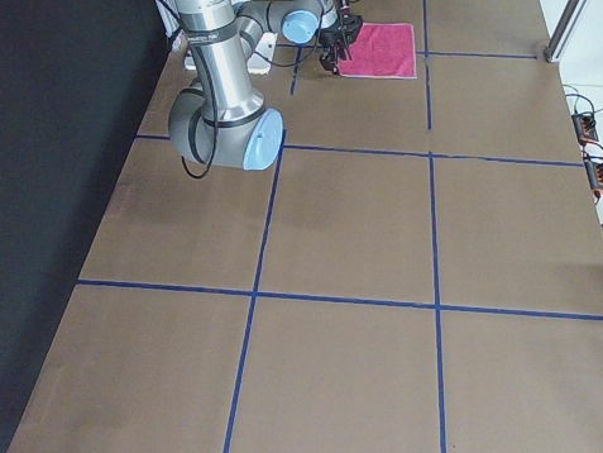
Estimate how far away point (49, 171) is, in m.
1.05
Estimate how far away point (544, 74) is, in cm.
140.6
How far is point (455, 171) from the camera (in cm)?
121.1
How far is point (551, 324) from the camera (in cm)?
98.1
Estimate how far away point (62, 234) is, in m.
1.14
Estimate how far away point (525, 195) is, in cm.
116.4
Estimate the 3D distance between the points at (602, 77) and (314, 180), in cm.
105.6
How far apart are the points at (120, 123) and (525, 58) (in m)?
1.25
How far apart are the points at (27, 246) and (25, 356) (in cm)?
25.7
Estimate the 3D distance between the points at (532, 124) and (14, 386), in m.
1.41
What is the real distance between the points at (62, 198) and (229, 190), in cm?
39.1
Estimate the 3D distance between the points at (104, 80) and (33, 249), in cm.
48.0
